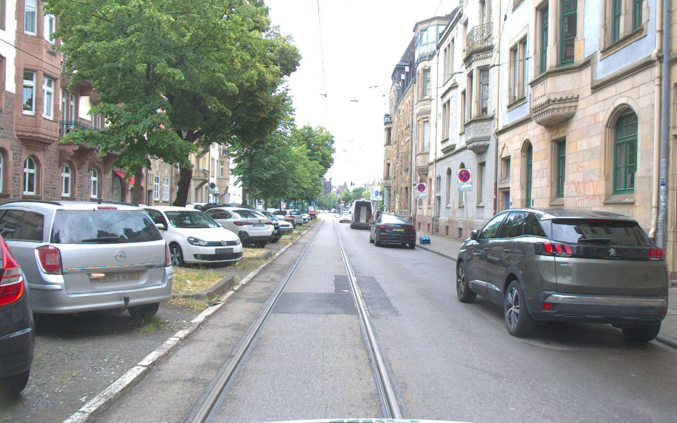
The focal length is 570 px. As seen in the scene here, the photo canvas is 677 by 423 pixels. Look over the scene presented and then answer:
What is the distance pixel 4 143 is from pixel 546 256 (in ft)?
87.8

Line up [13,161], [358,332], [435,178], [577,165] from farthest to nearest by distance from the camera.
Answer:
[435,178], [13,161], [577,165], [358,332]

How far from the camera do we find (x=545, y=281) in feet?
22.1

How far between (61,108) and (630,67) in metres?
29.3

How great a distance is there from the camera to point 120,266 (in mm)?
6470

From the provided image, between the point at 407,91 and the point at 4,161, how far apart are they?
33.1 meters

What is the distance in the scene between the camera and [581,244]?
6.20 metres

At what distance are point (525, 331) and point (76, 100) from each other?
3311cm

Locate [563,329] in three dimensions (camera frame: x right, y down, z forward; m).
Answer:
(2.89, 1.52, 7.48)

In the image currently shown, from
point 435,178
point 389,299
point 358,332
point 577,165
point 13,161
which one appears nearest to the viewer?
point 358,332

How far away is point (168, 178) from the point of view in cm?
5266

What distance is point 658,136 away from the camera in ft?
39.2

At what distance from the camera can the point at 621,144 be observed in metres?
14.4

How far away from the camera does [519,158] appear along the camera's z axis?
21.0m

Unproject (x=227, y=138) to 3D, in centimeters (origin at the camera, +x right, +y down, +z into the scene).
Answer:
(-439, -250, 2144)

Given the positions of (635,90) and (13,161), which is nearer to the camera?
(635,90)

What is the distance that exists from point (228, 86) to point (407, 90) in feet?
128

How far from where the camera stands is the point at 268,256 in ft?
55.3

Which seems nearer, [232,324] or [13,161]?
[232,324]

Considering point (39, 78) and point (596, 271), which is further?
point (39, 78)

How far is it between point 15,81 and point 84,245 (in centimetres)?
2518

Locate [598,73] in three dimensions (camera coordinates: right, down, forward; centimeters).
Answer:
(668, -336, 1494)

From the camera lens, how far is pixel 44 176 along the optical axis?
29.9 meters
